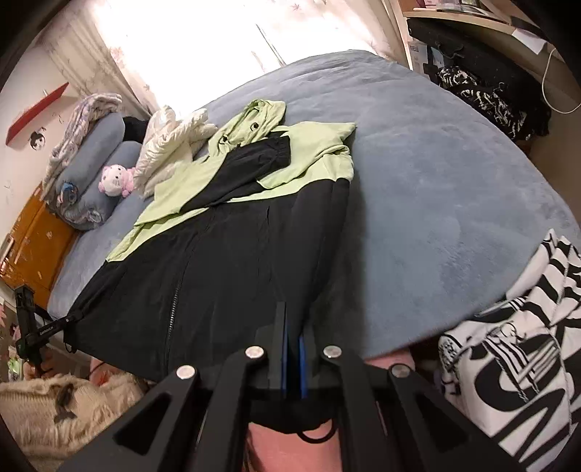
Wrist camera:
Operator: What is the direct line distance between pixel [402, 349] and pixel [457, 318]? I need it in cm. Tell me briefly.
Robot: The distance separating pixel [402, 349] and pixel [457, 318] is roughly 6.3cm.
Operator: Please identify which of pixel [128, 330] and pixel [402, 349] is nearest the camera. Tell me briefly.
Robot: Between pixel [128, 330] and pixel [402, 349], the one more in the foreground is pixel [402, 349].
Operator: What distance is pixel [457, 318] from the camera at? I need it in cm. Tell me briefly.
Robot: The depth of pixel [457, 318] is 16.2cm.
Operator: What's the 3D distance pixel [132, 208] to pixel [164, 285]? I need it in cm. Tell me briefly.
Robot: Pixel [164, 285] lies at a distance from pixel [132, 208] of about 60.6cm.
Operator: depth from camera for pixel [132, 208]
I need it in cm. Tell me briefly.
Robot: Pixel [132, 208] is at a depth of 69.2cm.
